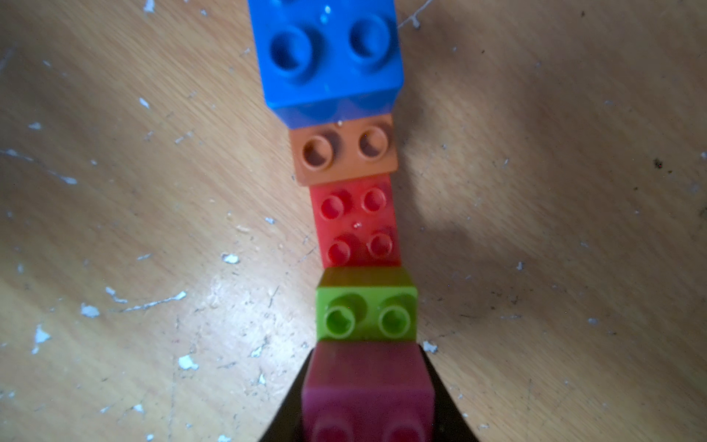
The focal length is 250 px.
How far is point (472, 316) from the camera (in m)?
0.121
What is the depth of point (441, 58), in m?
0.111
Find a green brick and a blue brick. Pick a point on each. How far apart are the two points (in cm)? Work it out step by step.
Green brick: pixel (366, 298), depth ≈ 7.7 cm
Blue brick: pixel (317, 60), depth ≈ 6.5 cm
Gap in the image plane ≈ 6.3 cm
Depth gap = 7.7 − 6.5 = 1.2 cm
Distance = √(gap in the image plane² + depth gap²) = √(6.3² + 1.2²) = 6.4 cm
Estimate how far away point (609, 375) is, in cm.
12.7
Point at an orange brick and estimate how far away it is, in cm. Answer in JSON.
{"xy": [350, 151], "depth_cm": 8.4}
